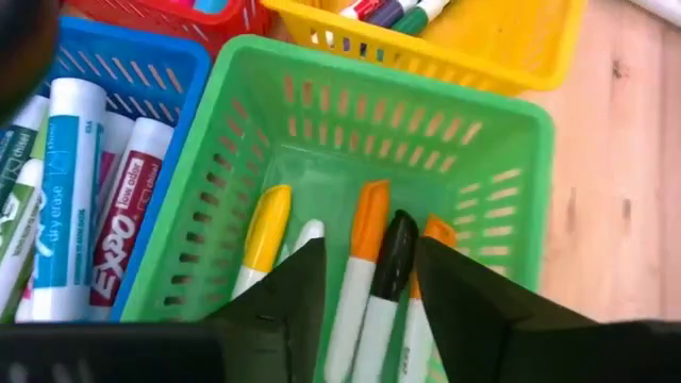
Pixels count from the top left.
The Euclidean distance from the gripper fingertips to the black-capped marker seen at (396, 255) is 3.8 centimeters.
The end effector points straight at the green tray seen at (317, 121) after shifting 2.1 centimeters to the left and 3.5 centimeters up.
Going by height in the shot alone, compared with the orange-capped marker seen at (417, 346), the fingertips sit higher.
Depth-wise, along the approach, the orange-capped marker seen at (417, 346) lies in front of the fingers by 1.2 centimeters.
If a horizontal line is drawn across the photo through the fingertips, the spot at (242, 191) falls above it.
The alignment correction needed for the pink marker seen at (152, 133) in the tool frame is 9.4 centimeters to the left and 2.9 centimeters up.
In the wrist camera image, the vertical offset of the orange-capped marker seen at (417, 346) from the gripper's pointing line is 4.9 centimeters down.
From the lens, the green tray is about 14.5 centimeters away.
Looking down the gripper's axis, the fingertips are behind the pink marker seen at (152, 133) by 5.3 centimeters.
